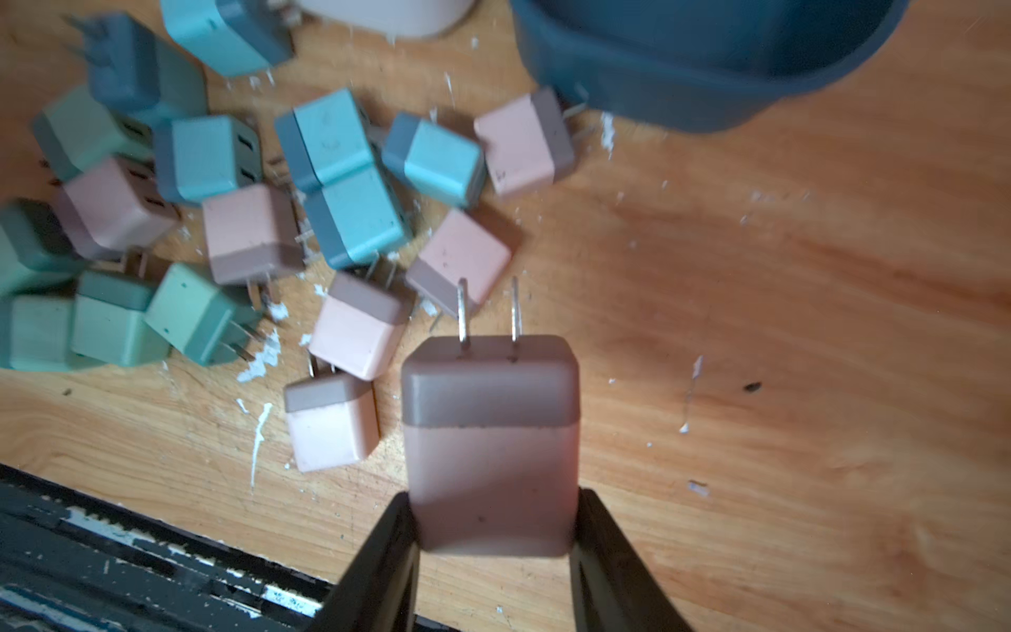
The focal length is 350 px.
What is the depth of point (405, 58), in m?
0.216
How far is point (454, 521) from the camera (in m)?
0.082
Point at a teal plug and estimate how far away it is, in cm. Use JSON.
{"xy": [205, 317], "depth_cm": 19.6}
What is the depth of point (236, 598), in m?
0.226
